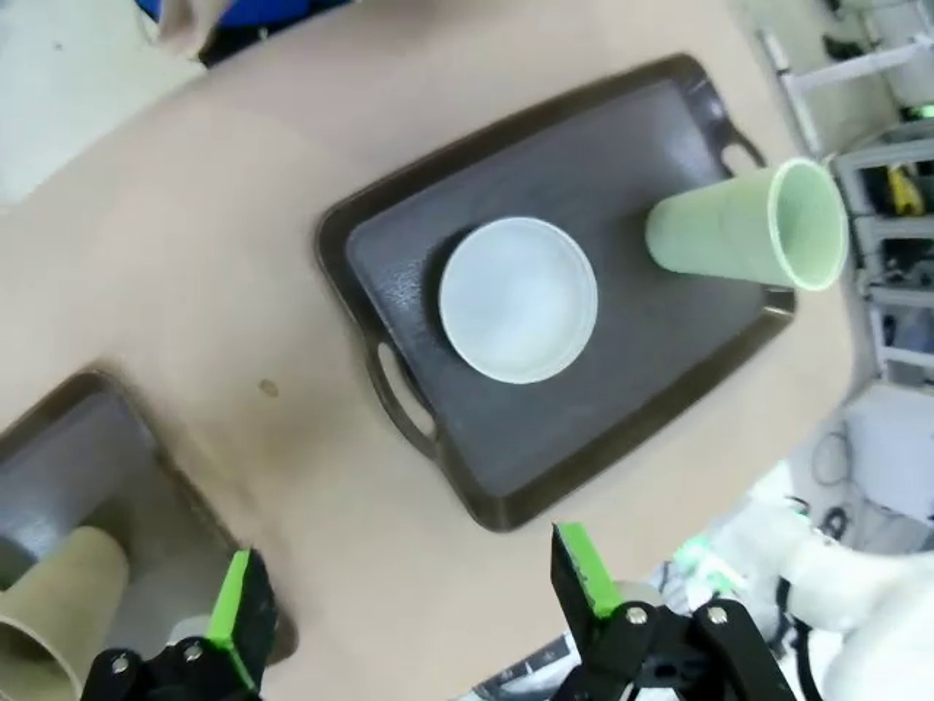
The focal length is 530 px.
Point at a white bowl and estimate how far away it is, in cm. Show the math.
Location: (517, 281)
Edge pixels: (518, 218), (518, 383)
Size in the image = 383 - 218 = 165 px
True size ≈ 11.6 cm
Depth = focal length × true size / size in the image = 530 × 11.6 / 165 = 37.3 cm
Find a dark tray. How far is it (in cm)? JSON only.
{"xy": [581, 161], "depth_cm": 41.1}
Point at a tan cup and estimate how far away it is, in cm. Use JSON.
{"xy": [56, 612], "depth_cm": 23.3}
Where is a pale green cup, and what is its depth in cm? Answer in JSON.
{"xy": [769, 225], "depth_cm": 27.6}
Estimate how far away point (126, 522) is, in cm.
36.2
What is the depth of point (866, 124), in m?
1.592
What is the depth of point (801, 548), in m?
0.540
